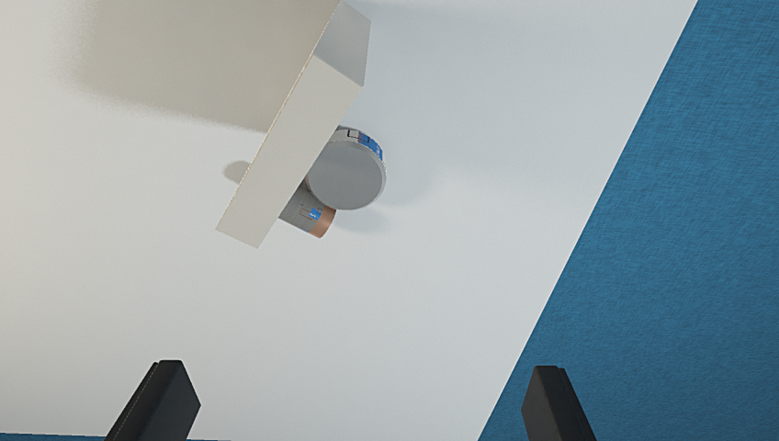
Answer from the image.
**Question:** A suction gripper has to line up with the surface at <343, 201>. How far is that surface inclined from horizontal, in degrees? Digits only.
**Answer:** 0

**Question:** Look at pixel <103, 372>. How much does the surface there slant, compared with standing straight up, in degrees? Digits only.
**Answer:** 90

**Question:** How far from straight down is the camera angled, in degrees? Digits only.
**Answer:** 37

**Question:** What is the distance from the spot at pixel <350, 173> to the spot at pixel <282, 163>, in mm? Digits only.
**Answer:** 171

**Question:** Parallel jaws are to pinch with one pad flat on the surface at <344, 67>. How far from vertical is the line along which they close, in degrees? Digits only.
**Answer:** 90

